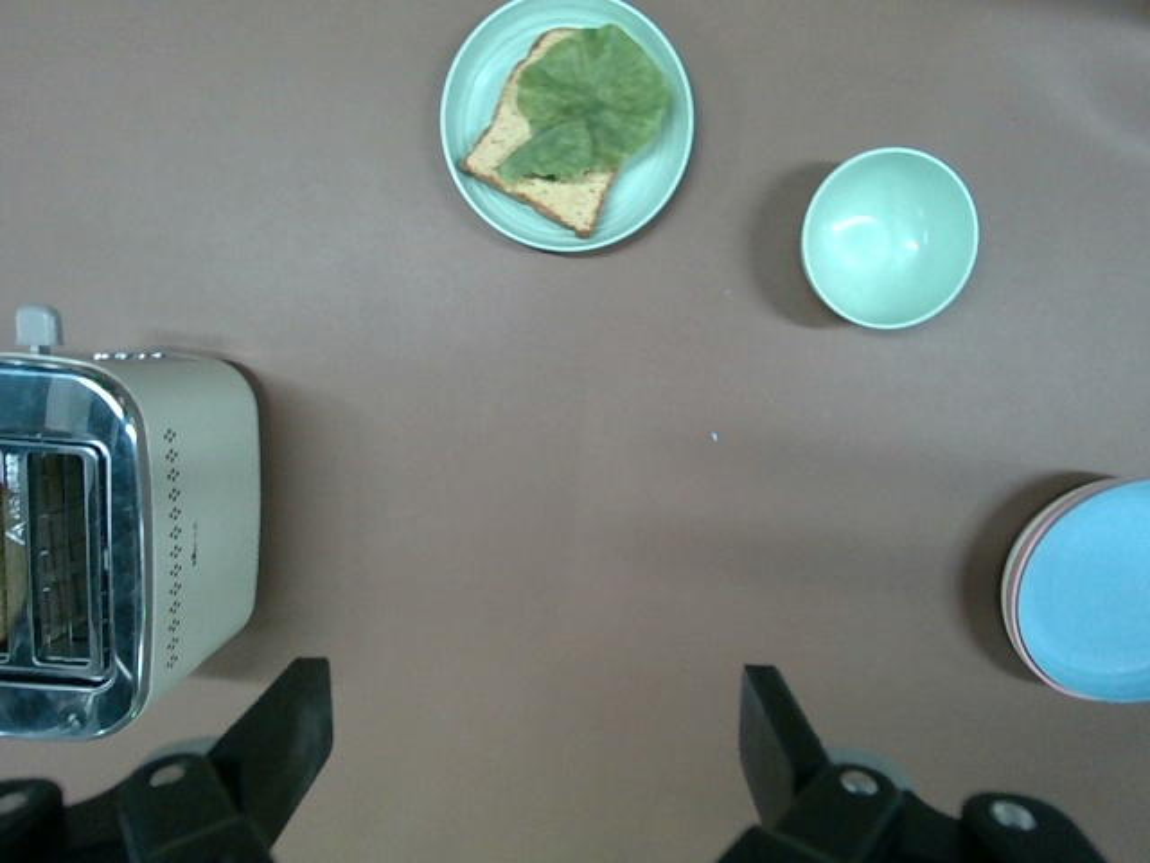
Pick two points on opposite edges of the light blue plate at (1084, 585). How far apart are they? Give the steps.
Physical span ≈ 17.0 cm
Opposite edges: (1083, 502), (1083, 696)
Span in the image = 696 - 502 = 194 px
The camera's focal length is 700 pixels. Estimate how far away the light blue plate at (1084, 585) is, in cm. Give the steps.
Depth = focal length · physical span / span in the image = 700 · 17.0 / 194 = 61.3 cm
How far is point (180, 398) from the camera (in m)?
0.480
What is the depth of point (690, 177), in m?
0.575
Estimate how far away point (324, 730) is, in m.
0.149
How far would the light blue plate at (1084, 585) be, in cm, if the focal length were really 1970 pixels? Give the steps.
Depth = focal length · physical span / span in the image = 1970 · 17.0 / 194 = 172.6 cm
